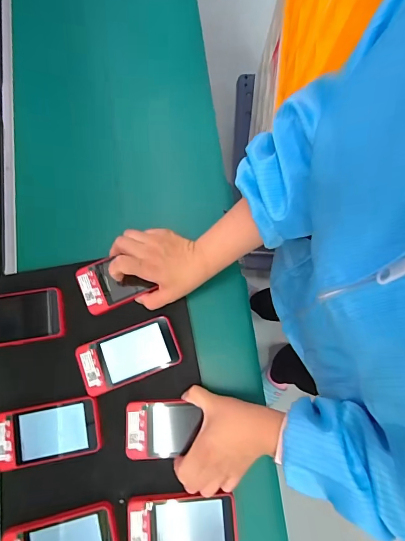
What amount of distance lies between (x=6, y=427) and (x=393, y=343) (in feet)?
1.340

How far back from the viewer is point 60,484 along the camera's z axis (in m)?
0.391

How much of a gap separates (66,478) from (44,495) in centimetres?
2.9

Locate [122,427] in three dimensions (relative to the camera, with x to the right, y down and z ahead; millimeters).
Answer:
(-96, 187, 417)

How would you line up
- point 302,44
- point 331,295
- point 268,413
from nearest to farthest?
1. point 331,295
2. point 268,413
3. point 302,44

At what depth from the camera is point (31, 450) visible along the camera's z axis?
0.394m

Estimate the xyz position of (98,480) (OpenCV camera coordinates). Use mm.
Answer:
(-119, 241, 399)

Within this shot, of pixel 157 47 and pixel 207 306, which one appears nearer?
pixel 207 306

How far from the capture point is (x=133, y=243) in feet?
1.386

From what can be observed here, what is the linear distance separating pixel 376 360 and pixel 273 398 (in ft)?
3.135

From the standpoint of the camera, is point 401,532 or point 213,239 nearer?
point 401,532

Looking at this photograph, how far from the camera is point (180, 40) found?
898 millimetres

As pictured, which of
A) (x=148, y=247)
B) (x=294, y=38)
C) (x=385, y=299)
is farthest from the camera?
(x=294, y=38)

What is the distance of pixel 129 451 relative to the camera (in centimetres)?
39.8

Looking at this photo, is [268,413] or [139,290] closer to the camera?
[268,413]

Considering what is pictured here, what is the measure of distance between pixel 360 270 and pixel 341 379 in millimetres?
215

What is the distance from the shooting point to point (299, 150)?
0.333 metres

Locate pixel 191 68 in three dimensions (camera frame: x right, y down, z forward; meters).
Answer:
(-0.030, -0.539, 0.945)

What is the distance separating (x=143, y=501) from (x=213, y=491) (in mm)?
79

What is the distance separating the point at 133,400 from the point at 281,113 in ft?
1.173

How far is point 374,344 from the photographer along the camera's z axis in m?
0.216

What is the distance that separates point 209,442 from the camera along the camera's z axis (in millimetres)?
378

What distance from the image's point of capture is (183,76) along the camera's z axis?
0.956 m
